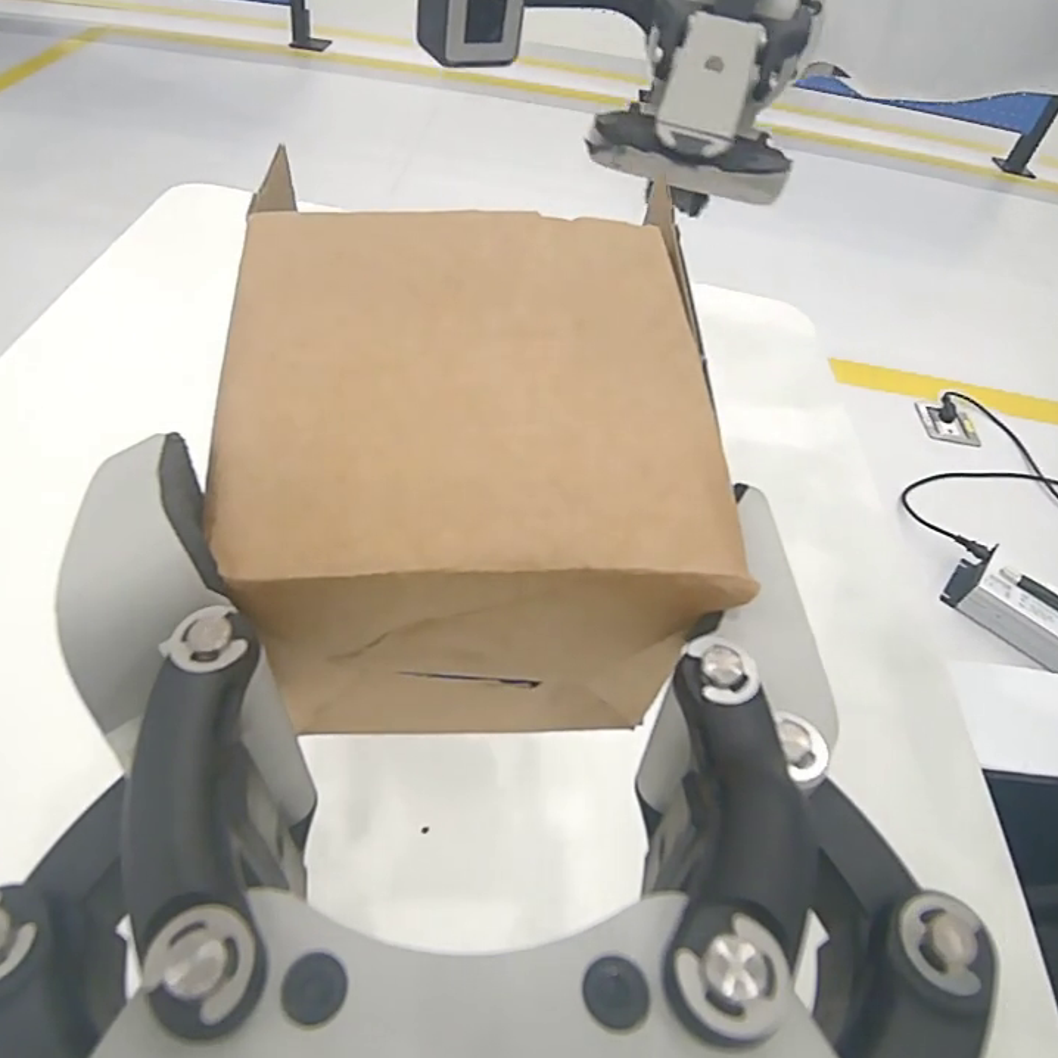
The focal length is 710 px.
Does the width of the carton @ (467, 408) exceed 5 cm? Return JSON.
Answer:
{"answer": true}
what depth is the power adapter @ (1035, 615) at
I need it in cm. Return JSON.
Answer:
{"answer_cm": 110.7}
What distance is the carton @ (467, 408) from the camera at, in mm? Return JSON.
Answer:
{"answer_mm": 110}
